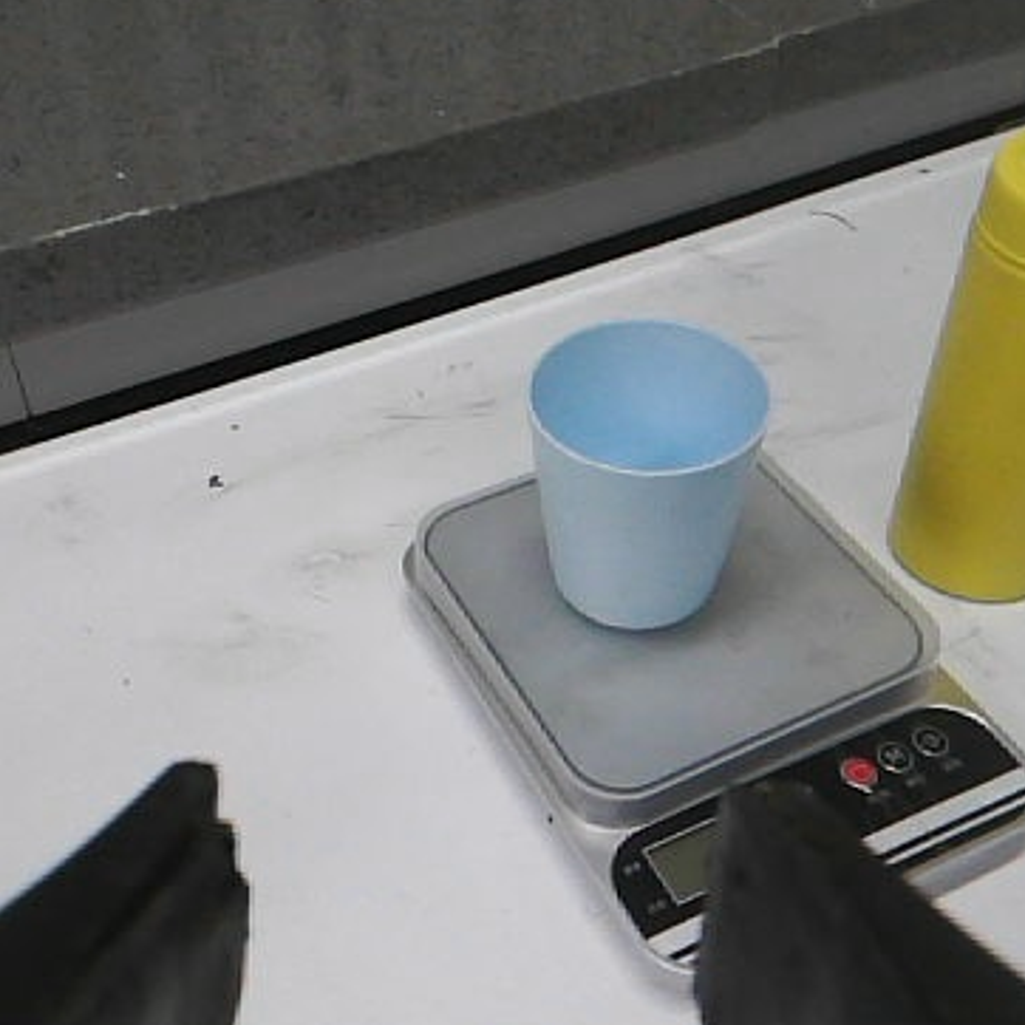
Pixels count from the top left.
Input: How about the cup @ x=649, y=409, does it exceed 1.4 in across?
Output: Yep
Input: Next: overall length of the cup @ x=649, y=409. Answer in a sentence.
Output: The physical length of the cup @ x=649, y=409 comes to roughly 3.9 in.
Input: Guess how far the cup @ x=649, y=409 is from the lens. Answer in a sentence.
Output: From where the picture was taken, the cup @ x=649, y=409 is about 18.2 in away.
